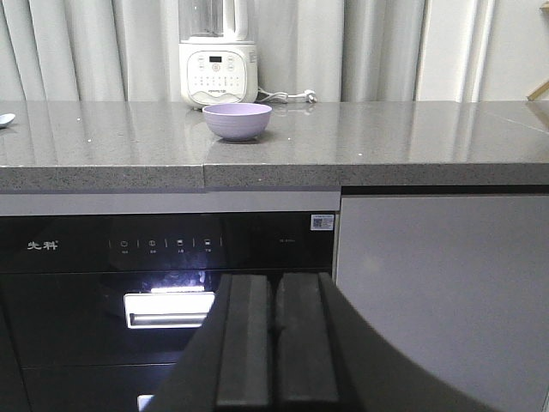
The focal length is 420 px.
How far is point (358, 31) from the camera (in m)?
1.234
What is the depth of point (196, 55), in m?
1.047
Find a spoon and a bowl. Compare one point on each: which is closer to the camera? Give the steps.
Spoon: pixel (6, 119), depth ≈ 95.9 cm
Bowl: pixel (233, 120), depth ≈ 76.5 cm
Compare the depths: 76.5 < 95.9
Closer to the camera: bowl
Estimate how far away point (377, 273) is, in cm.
76.9
